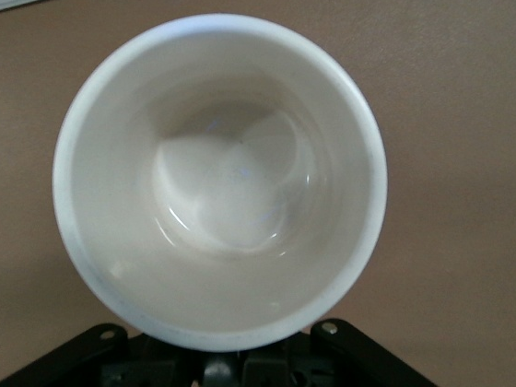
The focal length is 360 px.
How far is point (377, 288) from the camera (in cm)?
19.9
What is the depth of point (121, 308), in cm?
9.8
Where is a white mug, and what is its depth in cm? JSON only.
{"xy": [220, 175], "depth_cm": 17.8}
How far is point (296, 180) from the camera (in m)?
0.178
